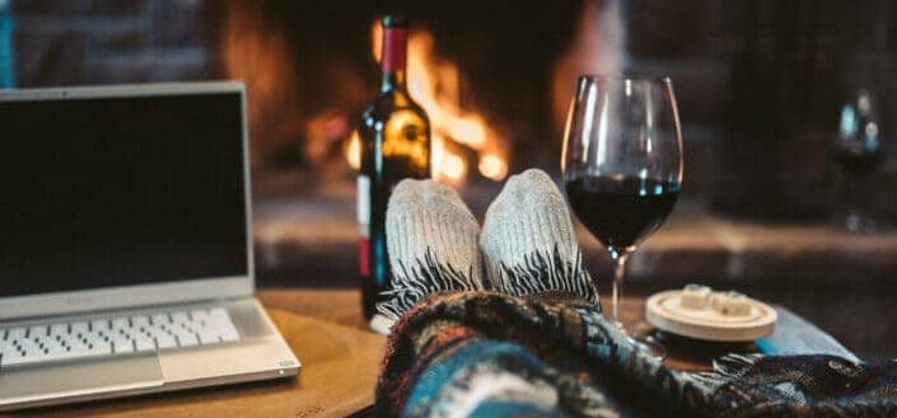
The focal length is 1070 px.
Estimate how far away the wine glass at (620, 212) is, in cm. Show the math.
Endpoints: (618, 74), (618, 322)
Physical size ≈ 19.4 cm
Size in the image = 322 - 74 = 248 px
Distance from the camera = focal length × physical size / size in the image = 1070 × 19.4 / 248 = 83.7 cm
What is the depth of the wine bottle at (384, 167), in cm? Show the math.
Endpoints: (384, 15), (384, 291)
Physical size ≈ 25.4 cm
Size in the image = 291 - 15 = 276 px
Distance from the camera = focal length × physical size / size in the image = 1070 × 25.4 / 276 = 98.5 cm
